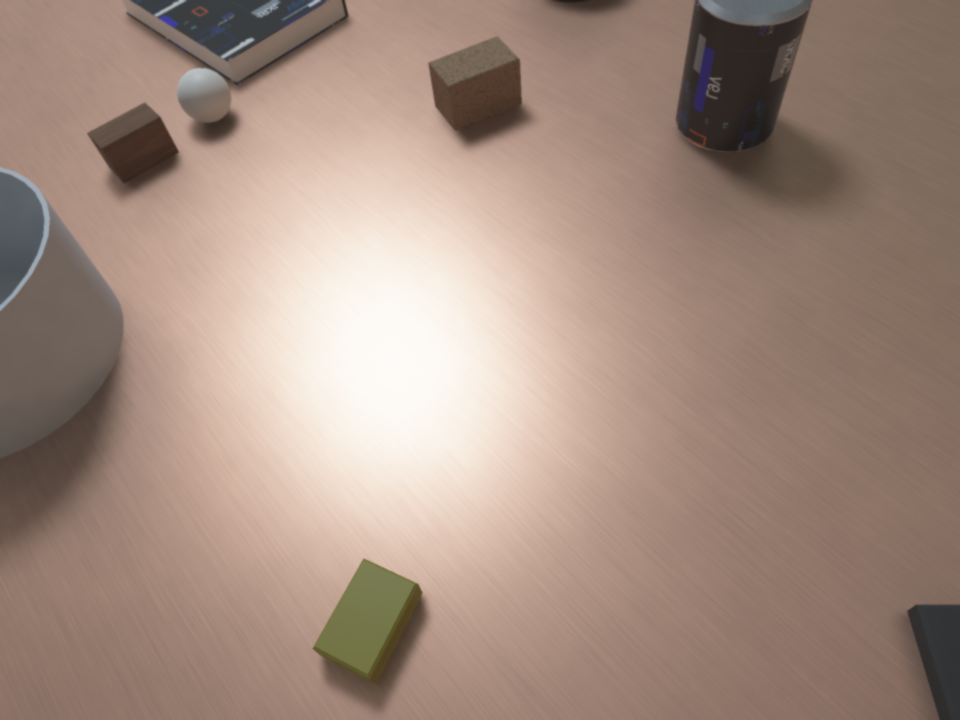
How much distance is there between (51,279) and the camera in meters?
0.424

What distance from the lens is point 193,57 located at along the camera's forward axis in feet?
2.246

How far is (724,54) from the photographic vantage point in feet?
1.595

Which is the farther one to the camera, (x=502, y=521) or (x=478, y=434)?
(x=478, y=434)

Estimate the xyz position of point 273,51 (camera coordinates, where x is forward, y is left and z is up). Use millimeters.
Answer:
(665, 188, 280)

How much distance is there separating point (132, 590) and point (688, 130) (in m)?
0.482

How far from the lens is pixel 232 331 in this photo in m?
0.495

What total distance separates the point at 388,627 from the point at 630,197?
1.124 feet

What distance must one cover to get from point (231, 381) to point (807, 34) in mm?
550

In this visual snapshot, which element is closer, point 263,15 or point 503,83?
point 503,83

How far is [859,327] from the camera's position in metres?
0.454

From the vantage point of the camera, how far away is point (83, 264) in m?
0.465

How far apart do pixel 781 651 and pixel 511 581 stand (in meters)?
0.135

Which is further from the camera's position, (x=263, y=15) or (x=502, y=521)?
(x=263, y=15)

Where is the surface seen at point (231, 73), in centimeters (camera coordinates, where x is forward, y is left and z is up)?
(64.9, 22.1, 25.4)

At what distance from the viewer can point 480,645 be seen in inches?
14.47

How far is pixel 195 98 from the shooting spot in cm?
59.4
